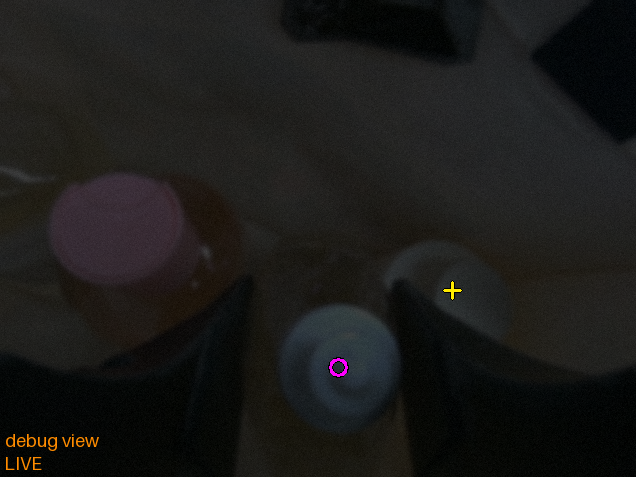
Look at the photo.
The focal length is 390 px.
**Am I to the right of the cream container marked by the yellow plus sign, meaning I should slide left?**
no

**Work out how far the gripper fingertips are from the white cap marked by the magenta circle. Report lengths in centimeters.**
The white cap marked by the magenta circle is 5.5 cm away.

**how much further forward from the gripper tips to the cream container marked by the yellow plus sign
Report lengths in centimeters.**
I'd say 1.0 cm.

